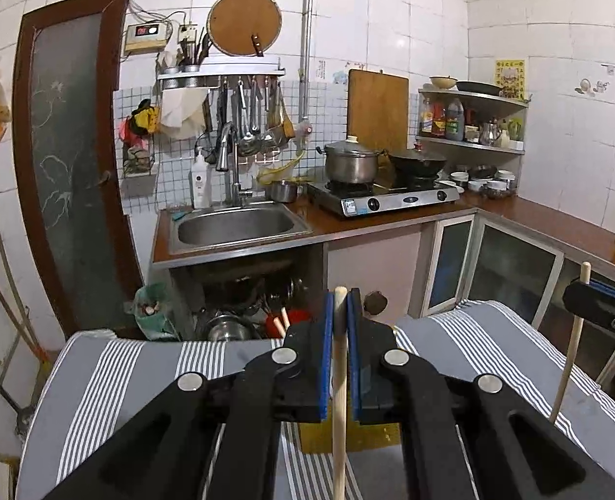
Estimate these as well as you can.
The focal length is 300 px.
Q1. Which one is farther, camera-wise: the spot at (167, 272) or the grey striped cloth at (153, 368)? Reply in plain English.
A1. From the camera's viewpoint, the farther of the spot at (167, 272) and the grey striped cloth at (153, 368) is the spot at (167, 272).

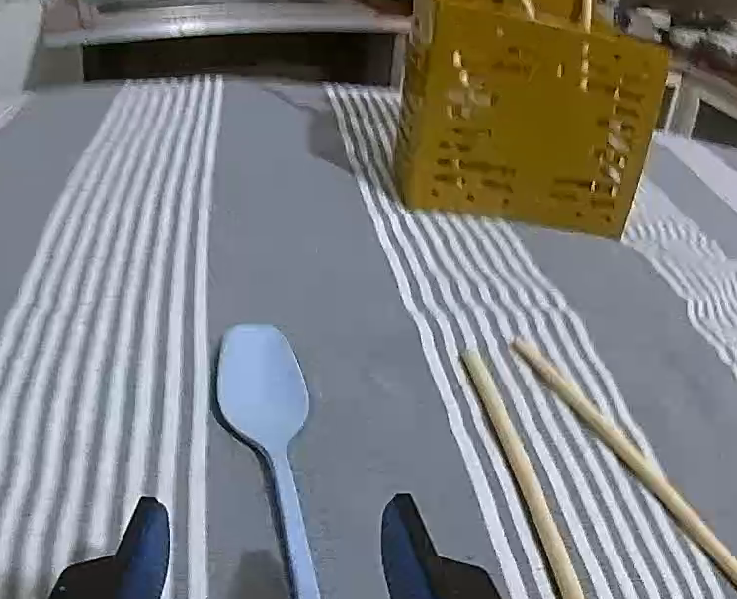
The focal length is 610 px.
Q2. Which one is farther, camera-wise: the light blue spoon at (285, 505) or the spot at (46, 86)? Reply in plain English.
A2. From the camera's viewpoint, the farther of the light blue spoon at (285, 505) and the spot at (46, 86) is the spot at (46, 86).

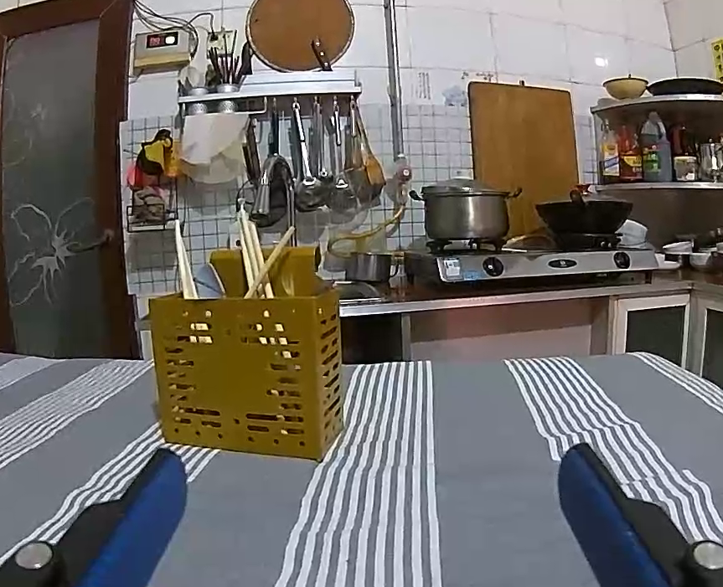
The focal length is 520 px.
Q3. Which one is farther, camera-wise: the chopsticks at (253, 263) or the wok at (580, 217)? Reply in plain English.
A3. From the camera's viewpoint, the farther of the chopsticks at (253, 263) and the wok at (580, 217) is the wok.

